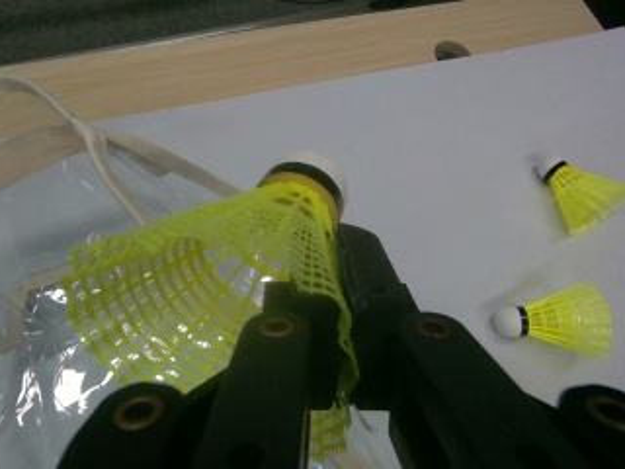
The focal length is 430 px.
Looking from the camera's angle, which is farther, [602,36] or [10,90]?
[602,36]

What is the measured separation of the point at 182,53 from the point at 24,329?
0.316 metres

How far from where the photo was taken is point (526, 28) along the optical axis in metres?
0.580

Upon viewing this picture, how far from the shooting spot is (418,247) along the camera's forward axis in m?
0.407

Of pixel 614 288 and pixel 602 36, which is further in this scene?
pixel 602 36

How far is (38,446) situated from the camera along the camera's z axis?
0.960 feet

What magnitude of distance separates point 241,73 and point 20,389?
0.360 metres

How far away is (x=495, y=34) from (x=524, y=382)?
0.436 metres

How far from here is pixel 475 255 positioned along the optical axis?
41.6 centimetres

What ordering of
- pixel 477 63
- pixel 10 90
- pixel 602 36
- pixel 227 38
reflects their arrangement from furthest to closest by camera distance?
pixel 602 36 → pixel 477 63 → pixel 227 38 → pixel 10 90

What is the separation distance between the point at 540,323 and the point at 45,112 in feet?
1.603

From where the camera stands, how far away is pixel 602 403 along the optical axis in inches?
2.39

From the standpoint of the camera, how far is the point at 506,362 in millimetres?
383

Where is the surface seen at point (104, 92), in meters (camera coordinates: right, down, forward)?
(-0.208, -0.142, 0.412)

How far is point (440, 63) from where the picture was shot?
1.630 feet

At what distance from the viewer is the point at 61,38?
1161 mm

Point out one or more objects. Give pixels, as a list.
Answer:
- yellow shuttlecock (198, 284)

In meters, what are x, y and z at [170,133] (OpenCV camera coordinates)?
(-0.135, -0.096, 0.396)
